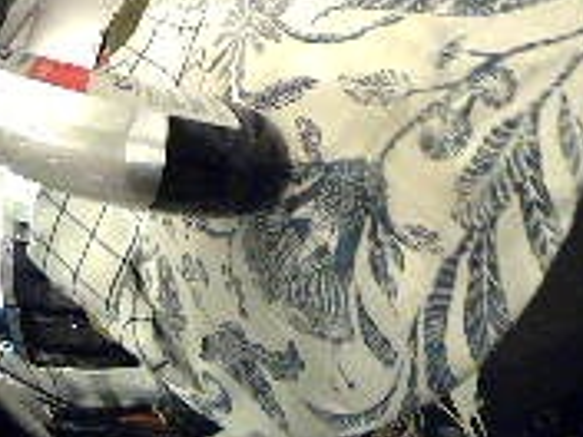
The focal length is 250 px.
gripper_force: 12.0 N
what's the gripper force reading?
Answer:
12.0 N
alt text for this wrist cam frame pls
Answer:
A pale tube with a black end in front of cream fabric printed with blue leaves and flowers.
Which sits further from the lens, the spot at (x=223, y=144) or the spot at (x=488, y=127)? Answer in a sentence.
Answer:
Checking the spot at (x=488, y=127) against the spot at (x=223, y=144), the farther from the camera turns out to be the spot at (x=223, y=144).
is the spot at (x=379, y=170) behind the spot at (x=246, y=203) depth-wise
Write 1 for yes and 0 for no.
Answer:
0
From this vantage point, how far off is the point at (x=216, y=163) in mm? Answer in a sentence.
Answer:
The image puts the point at (x=216, y=163) at a depth of 88 millimeters.
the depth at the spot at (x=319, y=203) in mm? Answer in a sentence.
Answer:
From the lens, the spot at (x=319, y=203) is about 108 millimeters away.
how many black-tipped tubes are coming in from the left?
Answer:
Just one
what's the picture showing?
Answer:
A whitish cylindrical part with a black tip reaches in from the left over cream cloth with a blue botanical print, with a grid-patterned surface and dark areas around it.
